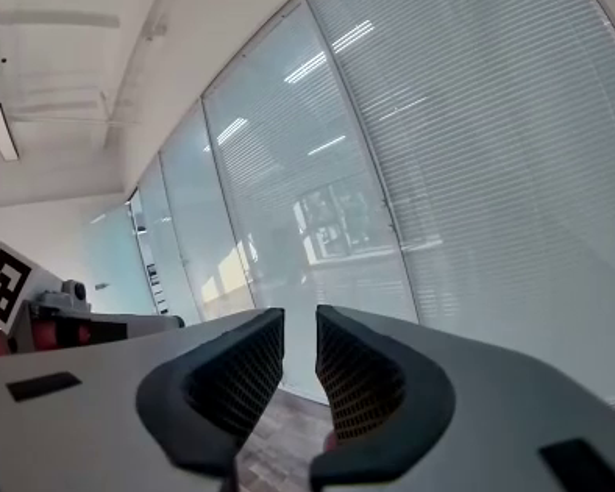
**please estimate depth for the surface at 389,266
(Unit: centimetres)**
Roughly 103.0 centimetres

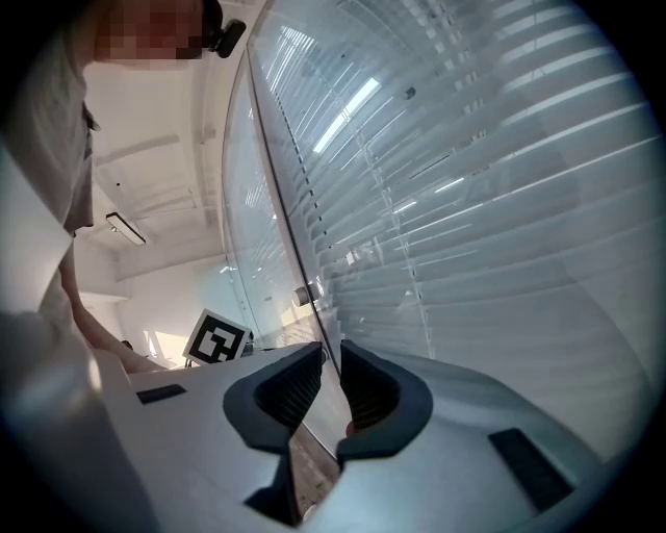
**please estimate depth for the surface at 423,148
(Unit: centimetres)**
Roughly 10.5 centimetres

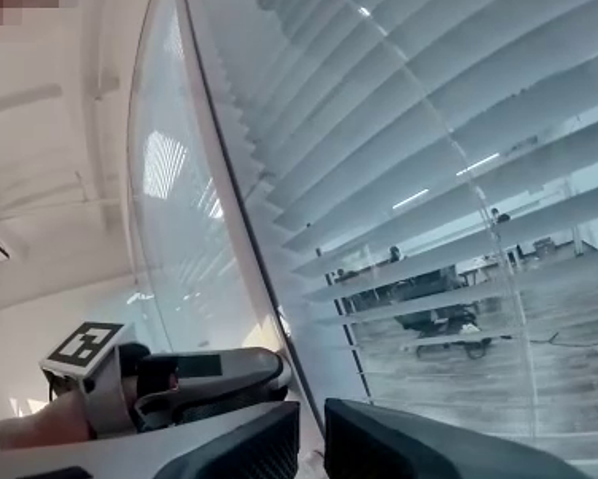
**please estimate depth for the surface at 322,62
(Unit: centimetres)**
Roughly 17.8 centimetres

